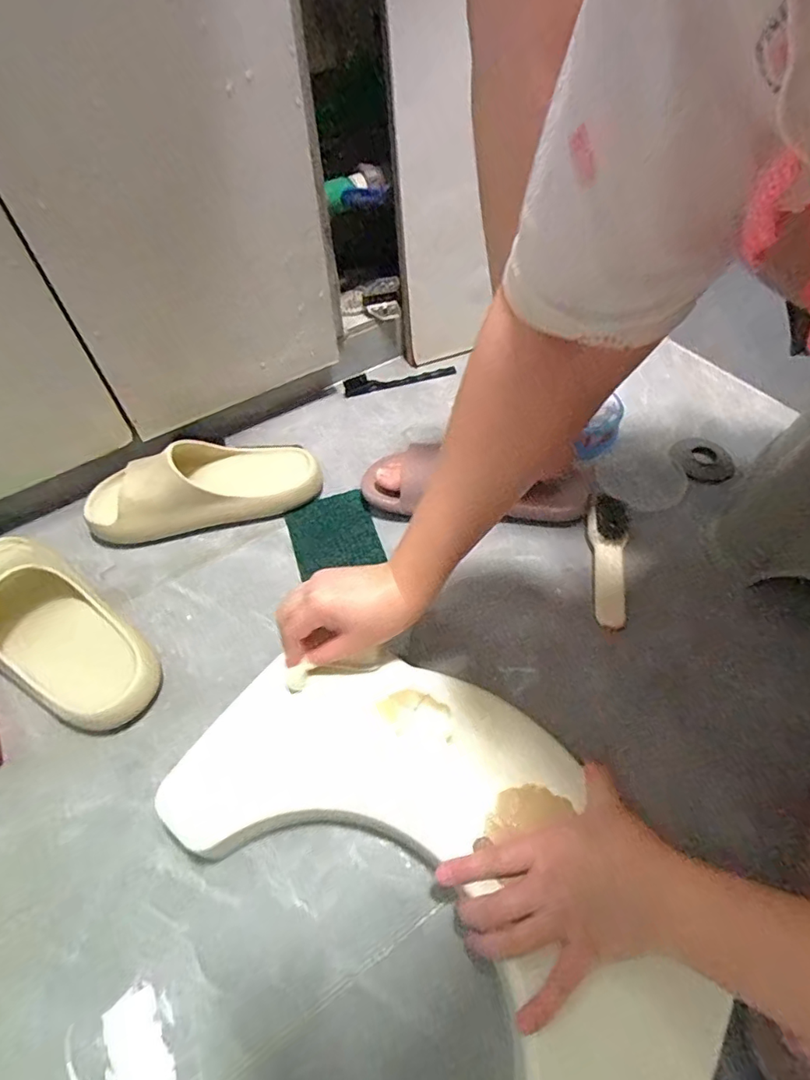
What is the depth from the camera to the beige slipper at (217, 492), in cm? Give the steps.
Edge pixels: (84, 510), (317, 461)
True span across the line of sight ≈ 28.0 cm
Span in the image = √((317 − 84)² + (510 − 461)²) = 238 px
Focal length ≈ 520 px
Depth = focal length × true span / span in the image = 520 × 28.0 / 238 = 61.2 cm
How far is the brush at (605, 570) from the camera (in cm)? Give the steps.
Edge pixels: (606, 494), (606, 629)
True span across the line of sight ≈ 15.2 cm
Span in the image = 629 − 494 = 135 px
Depth = focal length × true span / span in the image = 520 × 15.2 / 135 = 58.5 cm
